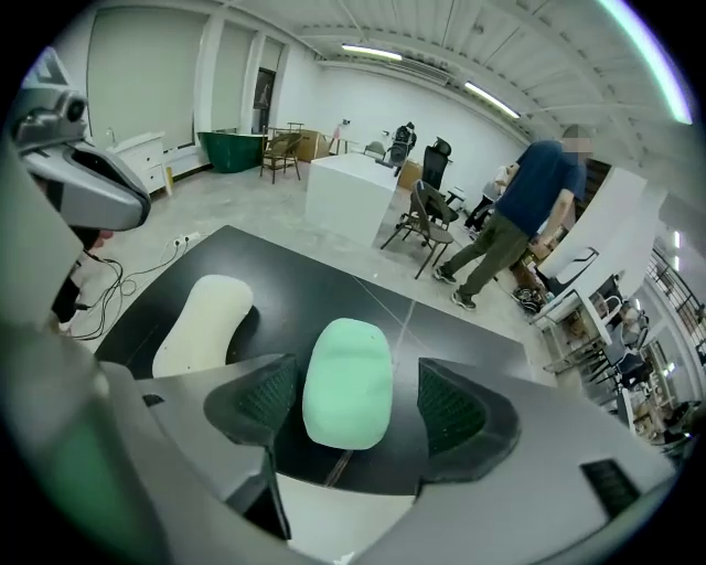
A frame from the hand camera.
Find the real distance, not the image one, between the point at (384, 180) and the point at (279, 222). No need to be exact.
1.1 m

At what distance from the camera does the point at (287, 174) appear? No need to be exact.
2.4 m

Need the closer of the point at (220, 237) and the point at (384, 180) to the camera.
the point at (220, 237)

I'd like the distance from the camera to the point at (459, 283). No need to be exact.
1.6 m

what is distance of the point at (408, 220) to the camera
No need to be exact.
1.4 m

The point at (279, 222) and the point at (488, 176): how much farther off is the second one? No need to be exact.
1.8 m

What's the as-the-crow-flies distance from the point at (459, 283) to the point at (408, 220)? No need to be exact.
0.9 m

